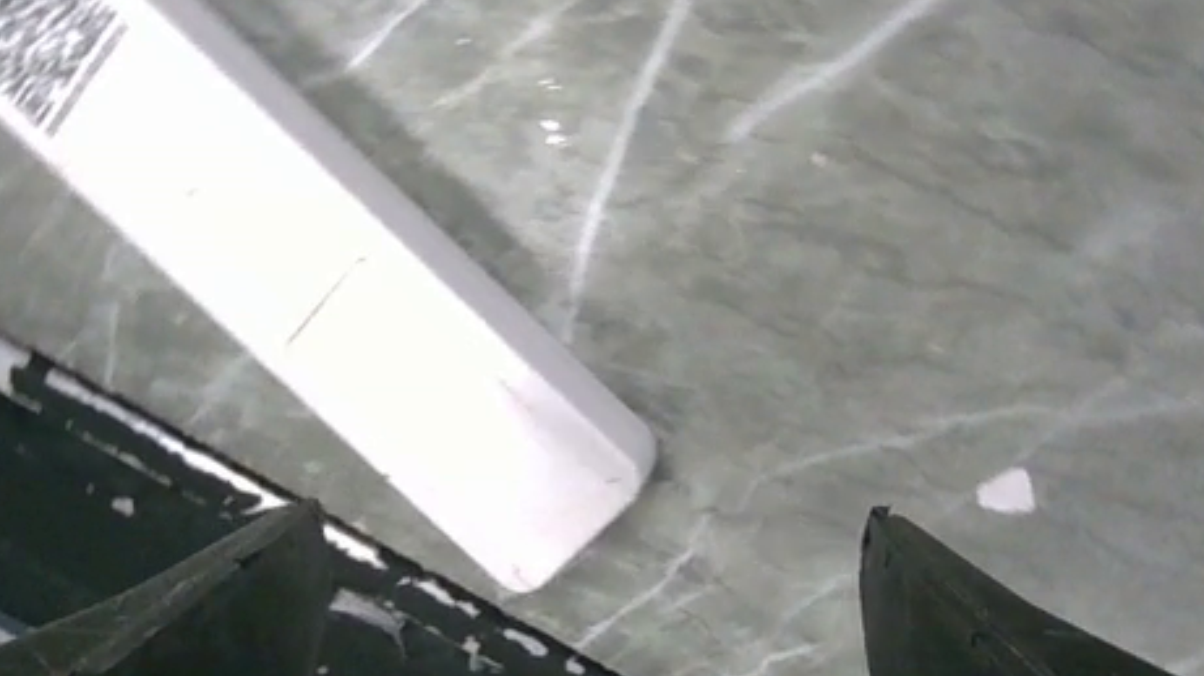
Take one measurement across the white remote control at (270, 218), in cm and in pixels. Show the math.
Actual span ≈ 3.8 cm
Opposite edges: (195, 299), (345, 139)
Span in pixels = √((345 − 195)² + (299 − 139)²) = 219 px
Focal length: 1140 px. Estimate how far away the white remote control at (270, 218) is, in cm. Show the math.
Distance from the camera = focal length × actual span ÷ span in pixels = 1140 × 3.8 ÷ 219 = 19.8 cm
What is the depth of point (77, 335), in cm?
22.6
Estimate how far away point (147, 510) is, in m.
0.23
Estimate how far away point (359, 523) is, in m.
0.23
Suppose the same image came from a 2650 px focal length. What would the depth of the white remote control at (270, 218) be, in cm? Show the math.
Distance from the camera = focal length × actual span ÷ span in pixels = 2650 × 3.8 ÷ 219 = 46.0 cm
